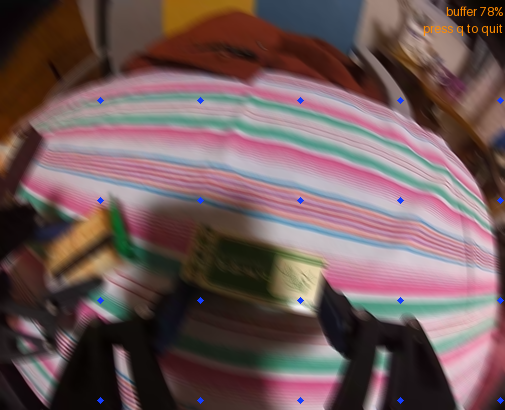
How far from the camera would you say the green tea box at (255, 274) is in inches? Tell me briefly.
It's roughly 3.5 inches from the lens.
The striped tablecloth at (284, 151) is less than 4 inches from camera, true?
Nope.
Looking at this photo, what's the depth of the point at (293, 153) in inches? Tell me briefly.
6.6 inches or so.
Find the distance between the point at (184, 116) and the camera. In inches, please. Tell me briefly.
It's 7.3 inches away.
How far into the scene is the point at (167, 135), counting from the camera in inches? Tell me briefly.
It's 6.9 inches away.
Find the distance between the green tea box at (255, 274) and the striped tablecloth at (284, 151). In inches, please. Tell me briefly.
It's about 4.8 inches.
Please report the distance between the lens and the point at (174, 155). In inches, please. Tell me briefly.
That's 6.5 inches.
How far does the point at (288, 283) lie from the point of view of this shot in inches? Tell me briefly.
That's 3.5 inches.
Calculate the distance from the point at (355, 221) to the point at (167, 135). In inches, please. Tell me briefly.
About 7.8 inches, straight-line.
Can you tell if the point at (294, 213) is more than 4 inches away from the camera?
Yep.
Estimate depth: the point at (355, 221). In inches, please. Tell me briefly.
Estimated at 5.8 inches.
